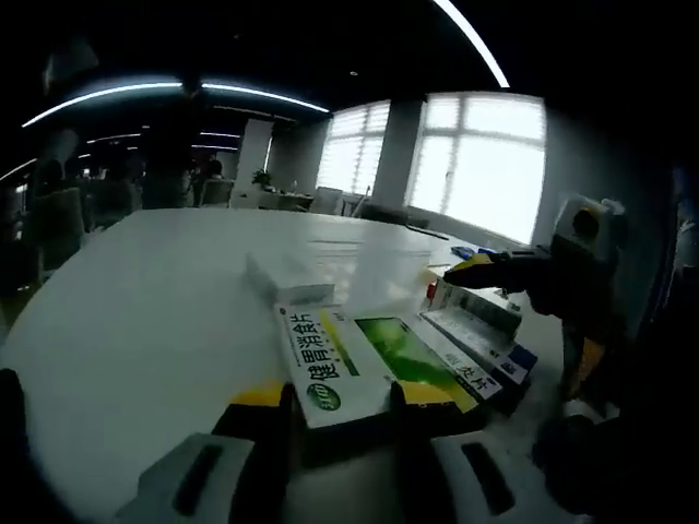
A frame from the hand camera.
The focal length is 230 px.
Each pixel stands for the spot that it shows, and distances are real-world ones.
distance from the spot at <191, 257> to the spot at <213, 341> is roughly twenty-three centimetres
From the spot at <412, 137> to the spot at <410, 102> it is sixty-five centimetres.
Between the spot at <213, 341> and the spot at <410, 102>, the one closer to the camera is the spot at <213, 341>.
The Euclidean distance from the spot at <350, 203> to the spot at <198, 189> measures two hundred six centimetres.
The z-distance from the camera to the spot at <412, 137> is two hundred seventy-two centimetres.
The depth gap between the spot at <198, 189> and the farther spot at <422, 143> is fifty-five centimetres.
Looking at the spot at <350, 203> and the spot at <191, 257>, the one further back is the spot at <350, 203>.
